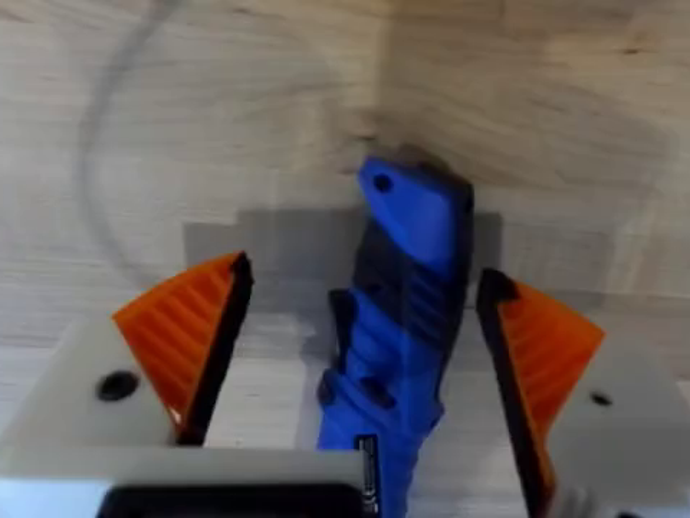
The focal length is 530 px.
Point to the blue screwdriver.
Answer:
[403, 289]

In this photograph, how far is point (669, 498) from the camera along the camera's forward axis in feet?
0.310

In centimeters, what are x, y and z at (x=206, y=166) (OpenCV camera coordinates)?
(-5.5, -3.7, 20.9)

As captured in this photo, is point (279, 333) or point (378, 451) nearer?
point (378, 451)

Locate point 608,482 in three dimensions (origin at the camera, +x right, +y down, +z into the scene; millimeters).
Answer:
(48, 41, 95)

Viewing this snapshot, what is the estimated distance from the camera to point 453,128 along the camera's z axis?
206 millimetres

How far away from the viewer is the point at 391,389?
20.8cm

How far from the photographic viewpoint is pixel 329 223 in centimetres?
22.0

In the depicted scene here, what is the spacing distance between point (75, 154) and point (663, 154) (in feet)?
0.771

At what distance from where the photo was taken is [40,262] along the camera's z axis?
8.76 inches

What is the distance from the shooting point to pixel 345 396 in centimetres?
21.2

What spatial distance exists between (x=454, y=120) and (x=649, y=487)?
0.479 ft

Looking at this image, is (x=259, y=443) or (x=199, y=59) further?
(x=259, y=443)

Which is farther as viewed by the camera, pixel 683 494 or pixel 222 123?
pixel 222 123

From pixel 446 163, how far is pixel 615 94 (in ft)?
0.230

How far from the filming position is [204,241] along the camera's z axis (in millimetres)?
221

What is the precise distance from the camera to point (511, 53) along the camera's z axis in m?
0.195

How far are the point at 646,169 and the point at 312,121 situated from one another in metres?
0.138
